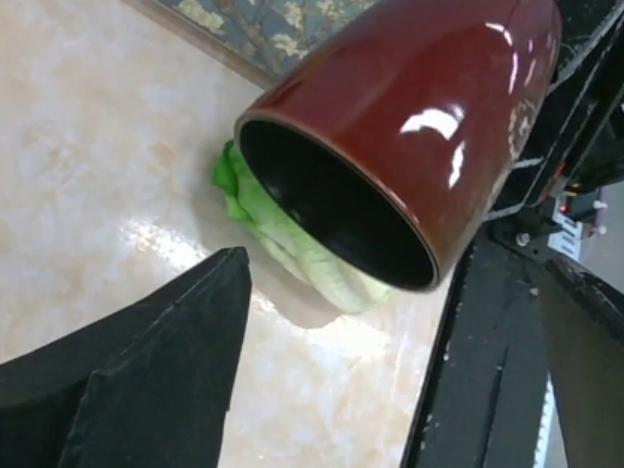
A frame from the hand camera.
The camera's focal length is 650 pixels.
> real length of the mug?
10 cm
> Depth reading at the mug?
15 cm
> open gripper how much for the mug?
6 cm
